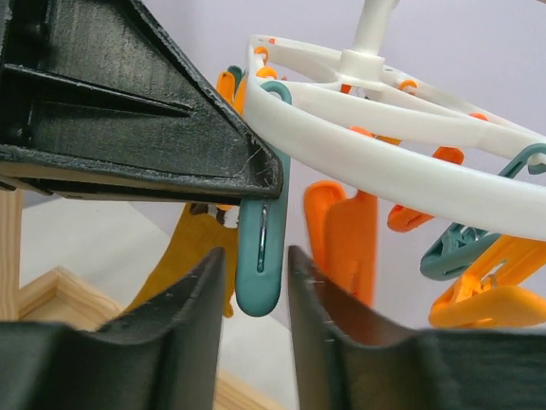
(1) Depth reading at the teal clip located at <263, 249>?
Solution: 121 mm
(2) Can you tell how far the spot at pixel <304, 291> is from the camera?
Solution: 98 mm
(3) How far is the spot at pixel <27, 307> from the teal clip located at <263, 249>?
Solution: 520 mm
(4) what depth is the spot at pixel <98, 406> at
Solution: 40 mm
(5) What's the camera's distance to the spot at pixel <278, 381>?
Solution: 590 mm
